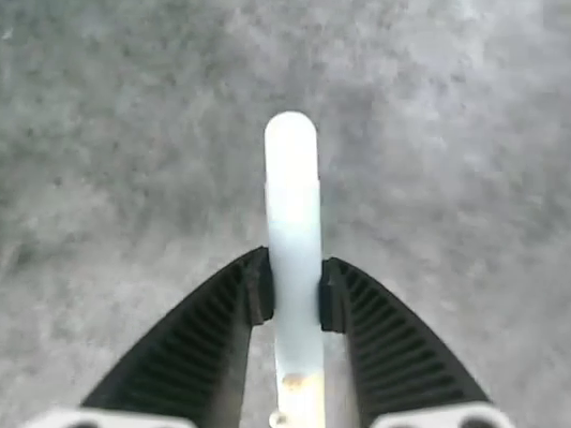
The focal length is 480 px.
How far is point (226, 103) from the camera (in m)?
0.14
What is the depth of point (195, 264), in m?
0.15
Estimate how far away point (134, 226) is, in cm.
14.6
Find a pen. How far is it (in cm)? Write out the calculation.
Location: (290, 190)
Edges: (274, 279), (321, 278)
Size in pixels = sqrt((321 - 274)^2 + (279 - 278)^2) = 47 px
Physical size ≈ 1.2 cm
Distance = focal length * physical size / size in pixels = 480 * 1.2 / 47 = 12.3 cm
